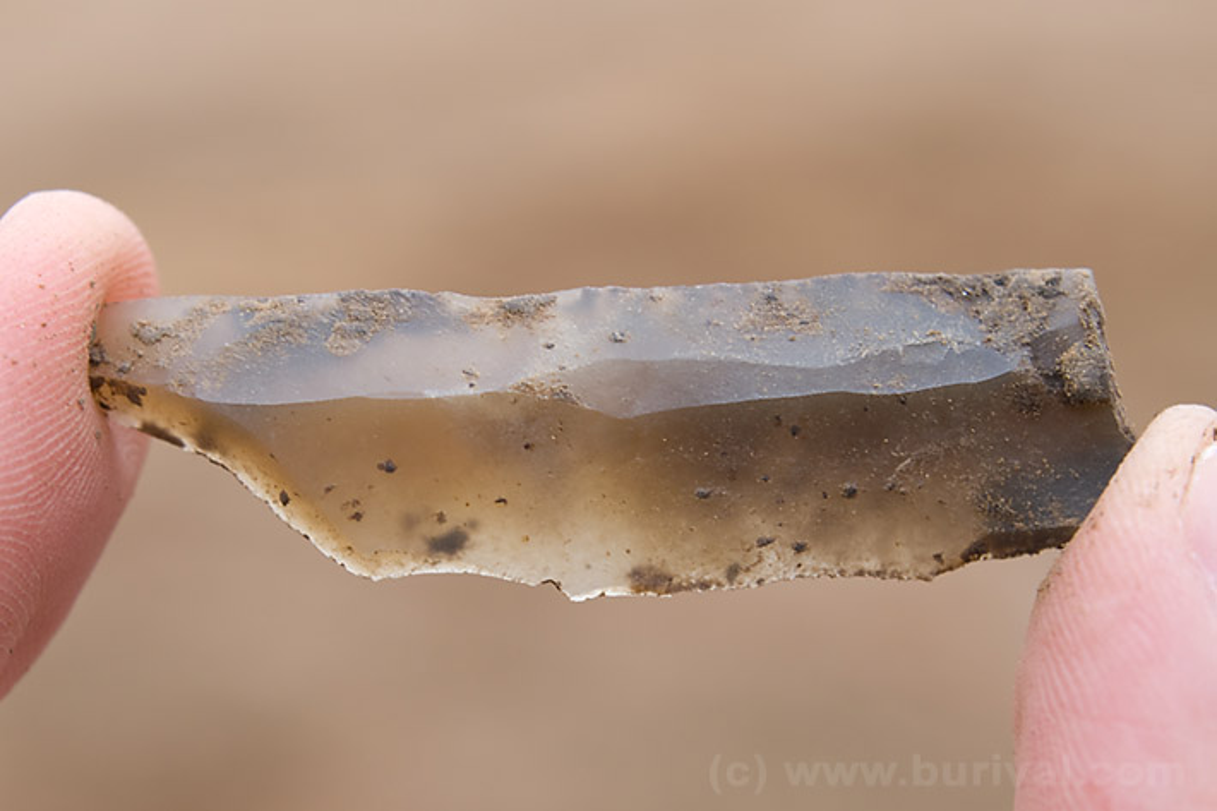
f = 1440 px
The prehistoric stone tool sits 0.08 meters from the camera.
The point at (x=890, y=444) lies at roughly 0.08 meters from the camera.
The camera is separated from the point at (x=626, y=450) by 0.08 meters.
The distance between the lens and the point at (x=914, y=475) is 0.08 meters.
